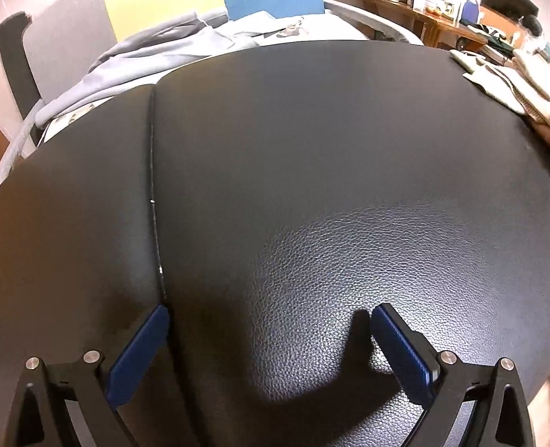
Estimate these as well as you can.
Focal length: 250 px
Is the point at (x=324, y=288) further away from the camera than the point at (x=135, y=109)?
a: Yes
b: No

b

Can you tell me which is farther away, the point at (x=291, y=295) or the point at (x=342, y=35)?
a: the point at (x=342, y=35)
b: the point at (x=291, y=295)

a

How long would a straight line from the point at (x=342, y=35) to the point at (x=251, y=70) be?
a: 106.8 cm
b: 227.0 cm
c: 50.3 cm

c

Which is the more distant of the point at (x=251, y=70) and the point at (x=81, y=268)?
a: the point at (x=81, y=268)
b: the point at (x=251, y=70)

b

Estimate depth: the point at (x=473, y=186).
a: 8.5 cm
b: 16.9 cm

b

